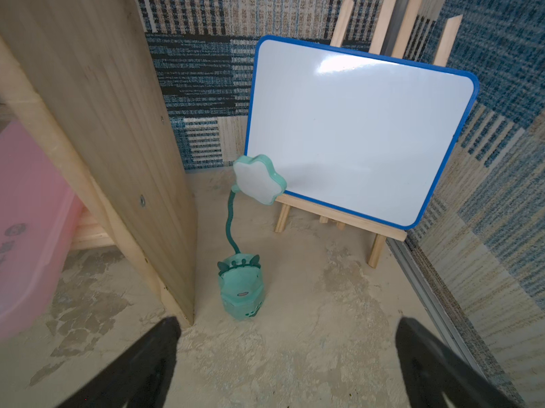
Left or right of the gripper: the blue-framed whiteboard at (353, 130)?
right
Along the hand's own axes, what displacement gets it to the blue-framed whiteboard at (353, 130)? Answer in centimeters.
right 9.4, up 2.5, forward 28.3
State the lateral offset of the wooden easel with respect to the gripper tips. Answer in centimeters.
right 8.3
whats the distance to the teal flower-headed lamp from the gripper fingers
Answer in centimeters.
21.1
